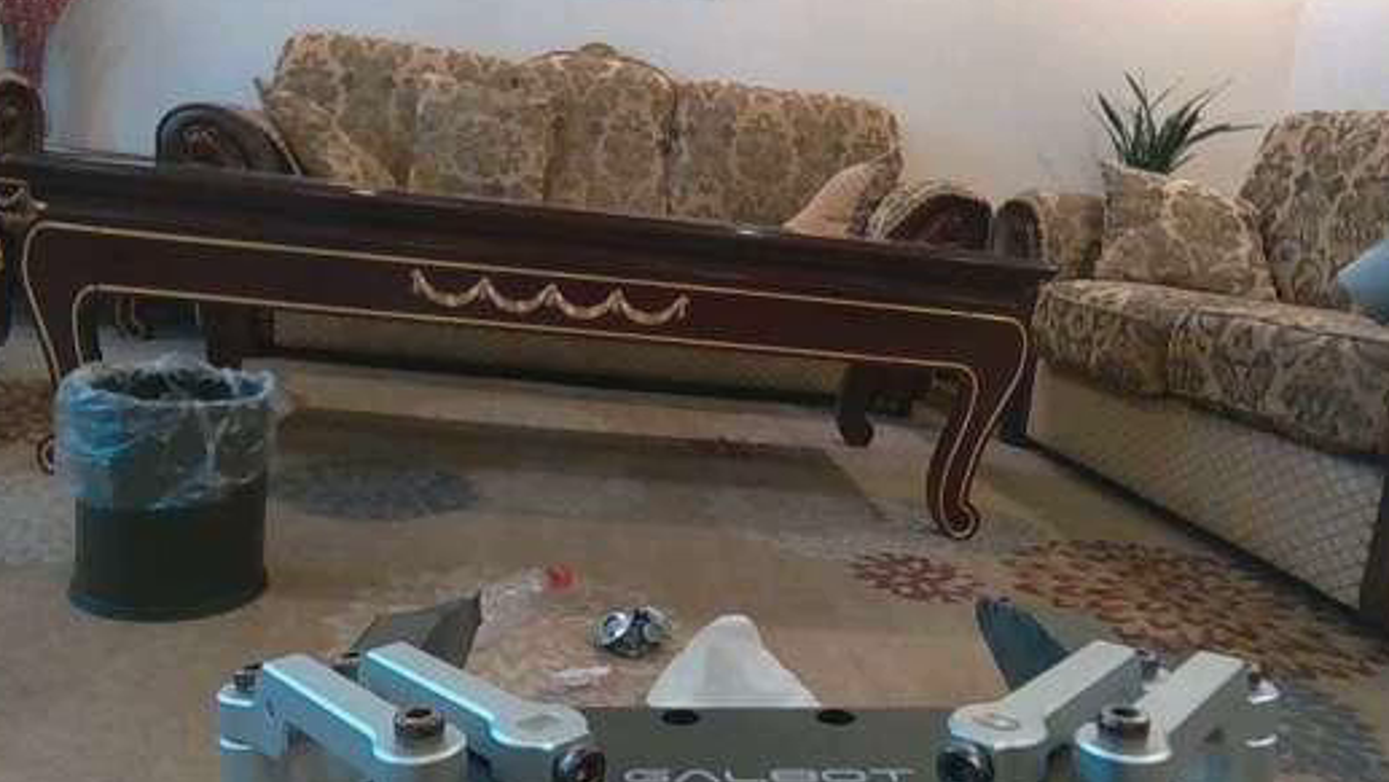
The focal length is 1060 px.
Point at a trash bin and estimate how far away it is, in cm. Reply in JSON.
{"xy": [165, 442], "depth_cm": 118.5}
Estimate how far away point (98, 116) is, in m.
3.55
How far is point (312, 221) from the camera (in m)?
1.68
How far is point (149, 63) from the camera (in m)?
3.54
